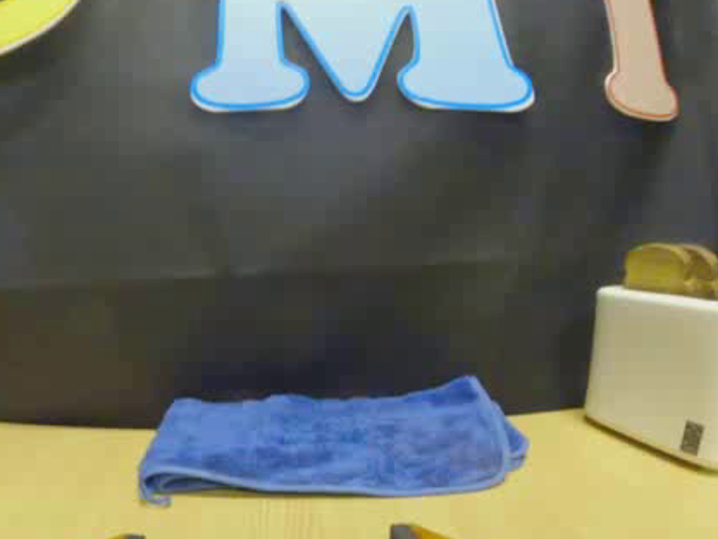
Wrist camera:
the white toaster seen at column 693, row 371 farther than the spot at pixel column 90, row 534 by ... 11.1 cm
nearest to cam (the folded blue towel seen at column 334, row 443|the spot at pixel column 563, row 383) ... the folded blue towel seen at column 334, row 443
the spot at pixel column 124, row 14 distance from viewpoint ... 52.8 cm
the spot at pixel column 687, row 169 depth (from camera) ... 64.1 cm
the spot at pixel column 389, row 479 distance from viewpoint ... 43.5 cm
closer to camera (the spot at pixel column 222, row 519 vs the spot at pixel column 660, row 365) ... the spot at pixel column 222, row 519
distance the folded blue towel seen at column 334, row 443 to the white toaster seen at column 693, row 371 ... 34.7 cm
